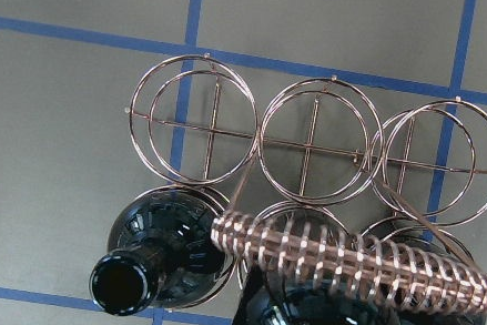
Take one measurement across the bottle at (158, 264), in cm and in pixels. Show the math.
Physical size: about 7.0 cm
Edges: (148, 191), (164, 306)
Apparent size = sqrt((164 - 148)^2 + (306 - 191)^2) = 116 px
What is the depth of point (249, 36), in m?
0.445
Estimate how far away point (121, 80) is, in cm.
44.8
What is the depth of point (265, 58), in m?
0.448
